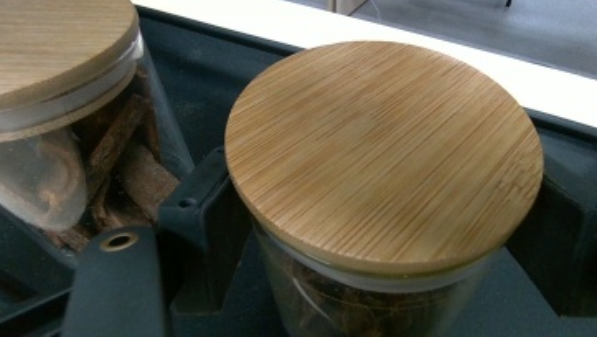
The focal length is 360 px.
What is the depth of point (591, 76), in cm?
145.5
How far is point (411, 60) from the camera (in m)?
0.083
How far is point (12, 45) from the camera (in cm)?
9.4
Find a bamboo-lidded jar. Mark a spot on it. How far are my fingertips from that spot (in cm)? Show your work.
Where the fingertips would meet: at (367, 160), depth ≈ 11.2 cm
Bamboo-lidded jar: at (385, 157), depth ≈ 6.2 cm
Forward = object depth - fingertip depth = 6.2 - 11.2 = -5.0 cm
Right of the fingertips ≈ -0.1 cm
Down from the fingertips ≈ -0.3 cm
Distance = √(forward² + right² + down²) = √((-5.0)² + (-0.1)² + (-0.3)²) = 5.0 cm
